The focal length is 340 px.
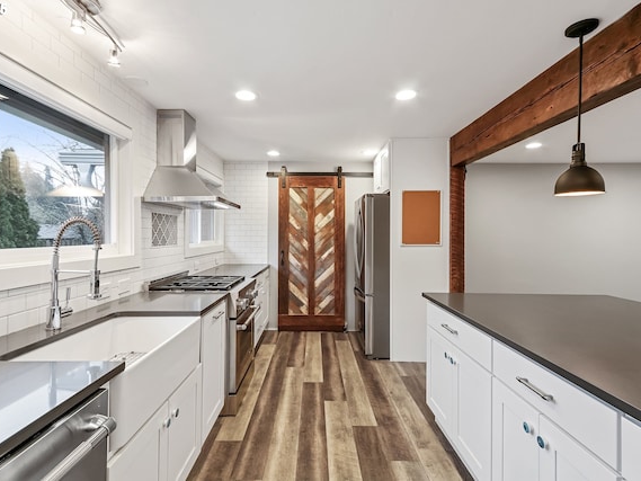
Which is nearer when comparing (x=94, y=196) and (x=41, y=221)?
(x=41, y=221)

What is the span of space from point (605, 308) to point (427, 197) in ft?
6.47

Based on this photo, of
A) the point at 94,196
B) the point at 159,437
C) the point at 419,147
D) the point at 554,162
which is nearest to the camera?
the point at 159,437

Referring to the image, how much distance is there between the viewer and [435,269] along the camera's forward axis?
3757 mm

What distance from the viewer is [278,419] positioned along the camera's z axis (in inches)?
100.0

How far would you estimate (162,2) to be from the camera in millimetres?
1562

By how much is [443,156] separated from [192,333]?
10.3 ft

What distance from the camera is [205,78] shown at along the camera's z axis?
2321 millimetres

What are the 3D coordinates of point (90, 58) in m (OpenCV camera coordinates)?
(-1.36, -1.08, 2.02)

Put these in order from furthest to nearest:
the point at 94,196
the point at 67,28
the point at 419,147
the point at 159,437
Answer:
the point at 419,147
the point at 94,196
the point at 67,28
the point at 159,437

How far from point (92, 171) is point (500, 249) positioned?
476 cm

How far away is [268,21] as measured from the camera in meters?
1.71

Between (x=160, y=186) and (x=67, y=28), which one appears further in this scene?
(x=160, y=186)

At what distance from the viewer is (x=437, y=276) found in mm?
3757

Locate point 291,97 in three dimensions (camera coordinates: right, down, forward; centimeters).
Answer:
(-23, -110, 265)

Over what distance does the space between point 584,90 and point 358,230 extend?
2.61 m

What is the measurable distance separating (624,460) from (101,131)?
2894mm

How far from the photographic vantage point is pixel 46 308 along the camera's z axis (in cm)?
168

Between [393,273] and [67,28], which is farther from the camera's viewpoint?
[393,273]

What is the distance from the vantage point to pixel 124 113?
7.89ft

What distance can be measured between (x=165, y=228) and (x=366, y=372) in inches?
92.9

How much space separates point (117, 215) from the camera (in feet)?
7.88

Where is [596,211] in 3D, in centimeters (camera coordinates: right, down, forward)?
(381, -40, 480)
